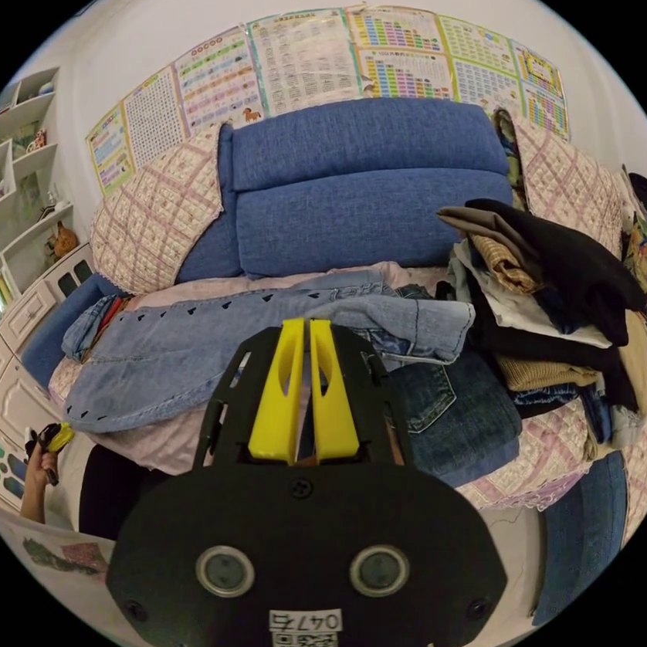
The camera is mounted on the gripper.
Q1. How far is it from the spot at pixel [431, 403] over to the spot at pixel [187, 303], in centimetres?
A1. About 118.5 centimetres.

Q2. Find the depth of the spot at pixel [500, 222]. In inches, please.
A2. About 12.3 inches.

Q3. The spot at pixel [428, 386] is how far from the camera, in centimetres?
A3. About 46.0 centimetres.

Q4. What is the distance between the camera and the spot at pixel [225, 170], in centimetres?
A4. About 89.3 centimetres.

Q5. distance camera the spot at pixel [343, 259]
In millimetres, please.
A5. About 927 millimetres.

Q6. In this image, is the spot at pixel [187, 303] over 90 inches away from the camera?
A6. No.

